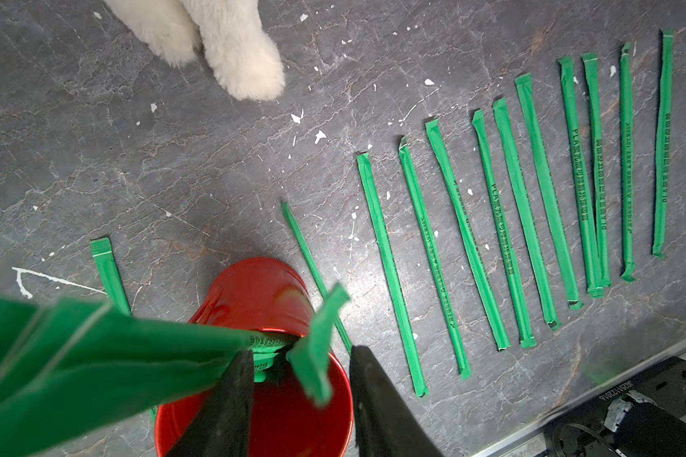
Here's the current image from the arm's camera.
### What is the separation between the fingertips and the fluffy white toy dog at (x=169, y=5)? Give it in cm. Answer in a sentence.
The gap from the gripper tips to the fluffy white toy dog at (x=169, y=5) is around 20.6 cm.

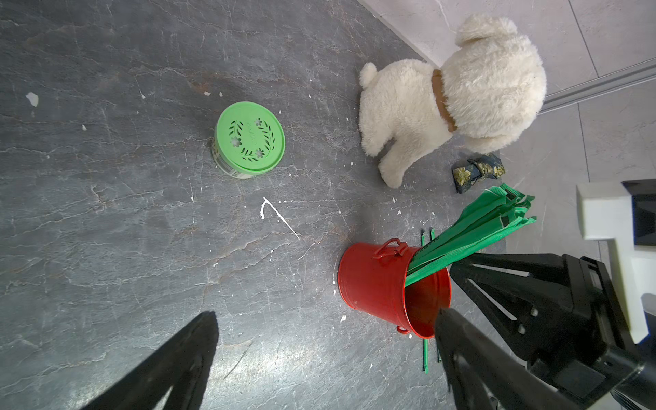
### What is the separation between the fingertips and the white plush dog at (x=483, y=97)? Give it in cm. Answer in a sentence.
The gap from the gripper tips to the white plush dog at (x=483, y=97) is around 30.3 cm.

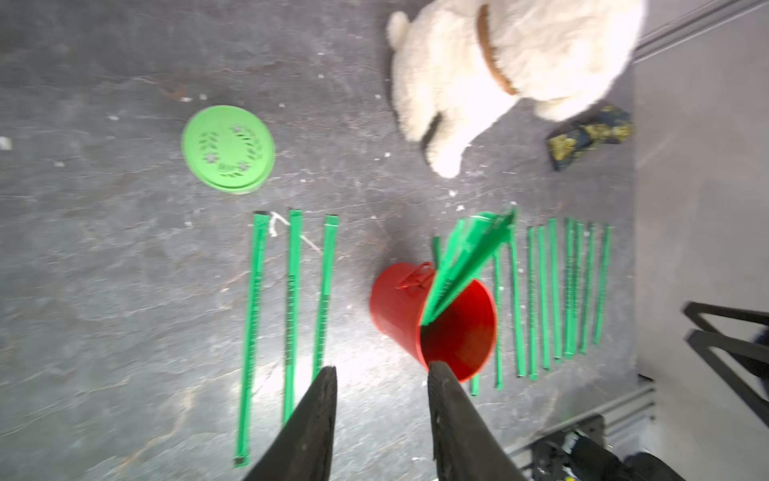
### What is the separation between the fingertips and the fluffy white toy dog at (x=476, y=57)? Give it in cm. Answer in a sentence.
The gap from the gripper tips to the fluffy white toy dog at (x=476, y=57) is around 28.0 cm.

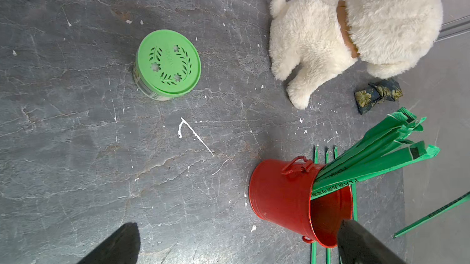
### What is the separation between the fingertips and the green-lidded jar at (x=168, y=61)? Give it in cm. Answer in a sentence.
The gap from the gripper tips to the green-lidded jar at (x=168, y=61) is around 18.2 cm.

